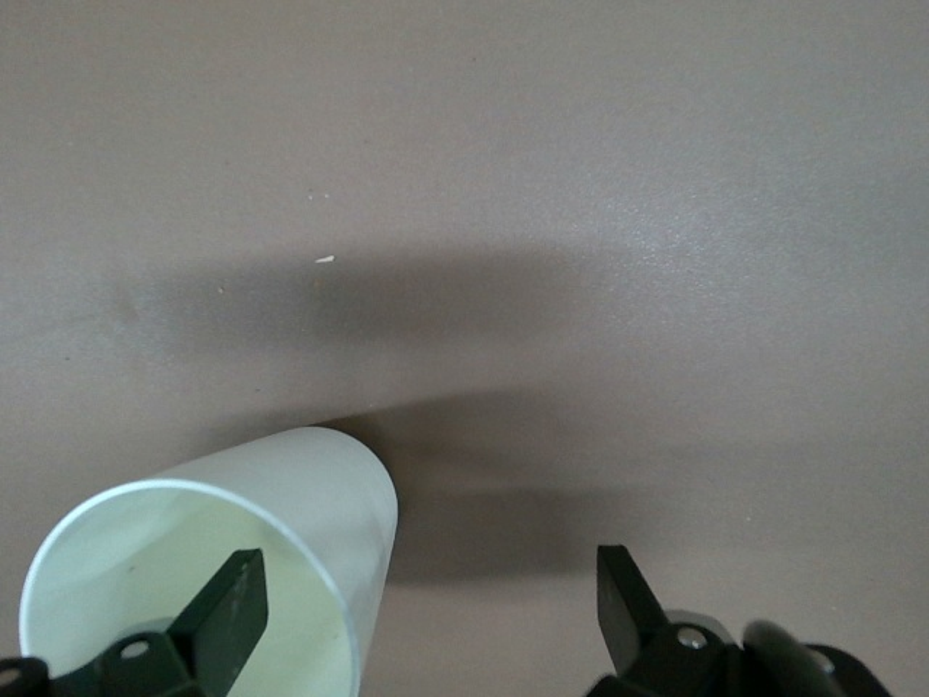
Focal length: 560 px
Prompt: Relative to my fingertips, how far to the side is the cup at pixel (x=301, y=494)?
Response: Left by 0.028 m

